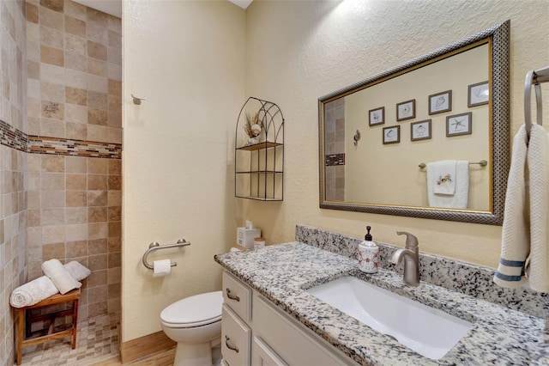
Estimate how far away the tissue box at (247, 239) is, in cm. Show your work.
Opposite edges: (236, 236), (261, 236)
Physical size ≈ 18.4 cm
Size in pixels = 261 − 236 = 25 px
Focal length ≈ 240 px
Depth = focal length × physical size ÷ size in pixels = 240 × 18.4 ÷ 25 = 176.6 cm
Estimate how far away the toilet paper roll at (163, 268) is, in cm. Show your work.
Opposite edges: (153, 267), (171, 267)
Physical size ≈ 12.2 cm
Size in pixels = 171 − 153 = 18 px
Depth = focal length × physical size ÷ size in pixels = 240 × 12.2 ÷ 18 = 162.7 cm
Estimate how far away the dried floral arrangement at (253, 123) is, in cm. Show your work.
Opposite edges: (254, 113), (254, 137)
Physical size ≈ 17.9 cm
Size in pixels = 137 − 113 = 24 px
Depth = focal length × physical size ÷ size in pixels = 240 × 17.9 ÷ 24 = 179.0 cm
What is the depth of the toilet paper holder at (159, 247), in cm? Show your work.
Opposite edges: (146, 250), (190, 245)
Physical size ≈ 30.5 cm
Size in pixels = √((190 − 146)² + (250 − 245)²) = 44 px
Depth = focal length × physical size ÷ size in pixels = 240 × 30.5 ÷ 44 = 166.4 cm
